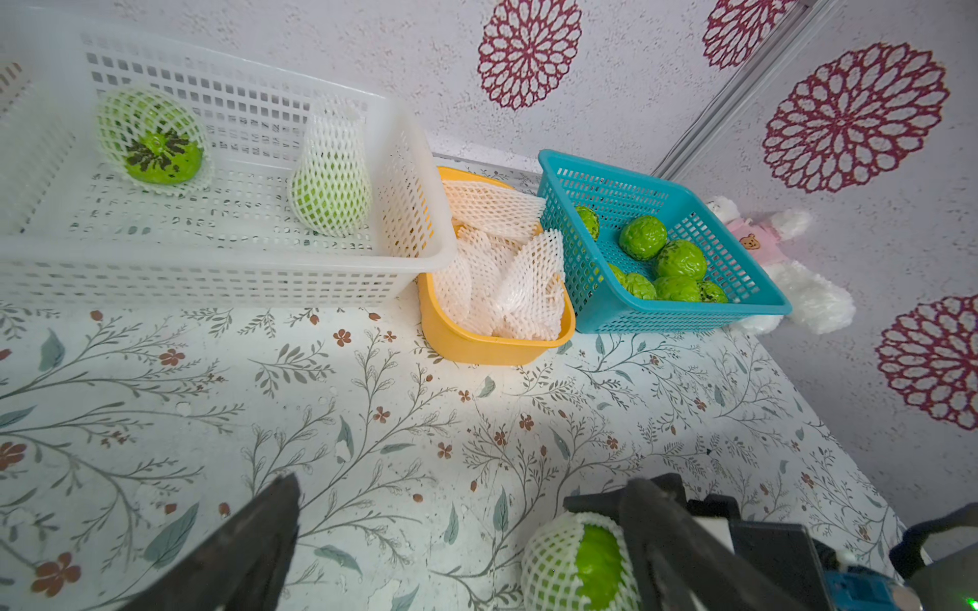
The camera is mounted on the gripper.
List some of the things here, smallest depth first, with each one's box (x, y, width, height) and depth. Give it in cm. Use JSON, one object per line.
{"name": "white plastic basket", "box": [0, 8, 456, 298], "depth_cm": 28.6}
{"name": "yellow plastic basket", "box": [418, 168, 157, 198], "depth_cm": 31.4}
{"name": "pink white plush toy", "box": [707, 197, 148, 138], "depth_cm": 50.9}
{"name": "teal plastic basket", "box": [538, 150, 253, 183], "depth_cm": 55.8}

